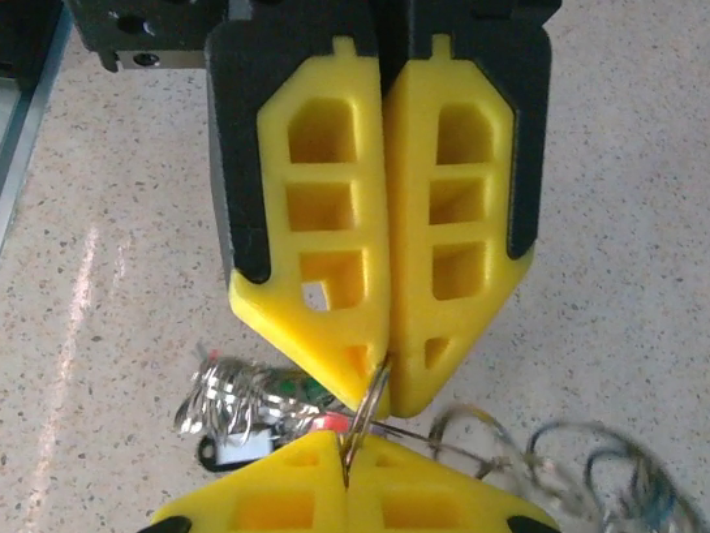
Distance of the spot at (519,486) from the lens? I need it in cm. 28.7
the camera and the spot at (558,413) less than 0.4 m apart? yep
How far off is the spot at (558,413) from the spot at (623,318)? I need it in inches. 3.2
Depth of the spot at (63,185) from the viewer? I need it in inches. 12.1
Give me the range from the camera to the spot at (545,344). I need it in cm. 32.1
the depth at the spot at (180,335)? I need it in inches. 11.3
